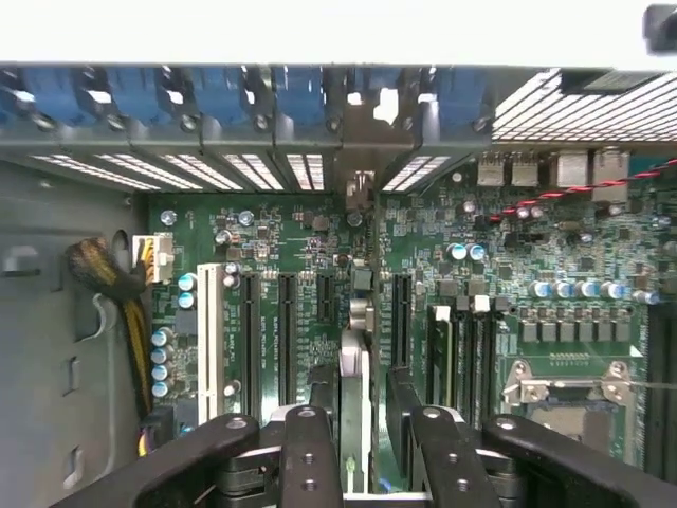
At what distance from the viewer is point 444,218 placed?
8.91 inches

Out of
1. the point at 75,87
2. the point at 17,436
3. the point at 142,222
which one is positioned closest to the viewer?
the point at 75,87

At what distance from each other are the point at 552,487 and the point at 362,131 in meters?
0.097

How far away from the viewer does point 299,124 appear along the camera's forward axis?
115mm

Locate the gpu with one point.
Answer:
(355, 370)

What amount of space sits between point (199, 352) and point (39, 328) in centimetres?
7.8

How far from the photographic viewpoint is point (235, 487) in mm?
91

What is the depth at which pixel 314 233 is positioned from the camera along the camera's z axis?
226 millimetres

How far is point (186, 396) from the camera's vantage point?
0.225 metres

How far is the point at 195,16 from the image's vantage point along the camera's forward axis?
2.92 inches

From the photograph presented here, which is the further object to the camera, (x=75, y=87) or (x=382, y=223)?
(x=382, y=223)

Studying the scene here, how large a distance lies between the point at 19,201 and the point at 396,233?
16.5 cm

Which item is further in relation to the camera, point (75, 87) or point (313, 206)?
point (313, 206)

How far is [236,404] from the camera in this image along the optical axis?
22.6 centimetres

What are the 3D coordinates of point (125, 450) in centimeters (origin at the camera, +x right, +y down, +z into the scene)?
(-10.8, 9.8, 21.1)

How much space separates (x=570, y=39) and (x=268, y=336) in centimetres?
18.9

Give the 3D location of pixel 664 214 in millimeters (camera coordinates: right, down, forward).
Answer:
(183, -25, 230)

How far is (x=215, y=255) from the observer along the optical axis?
225 mm

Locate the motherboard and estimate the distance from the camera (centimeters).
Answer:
[508, 243], 22.7 centimeters
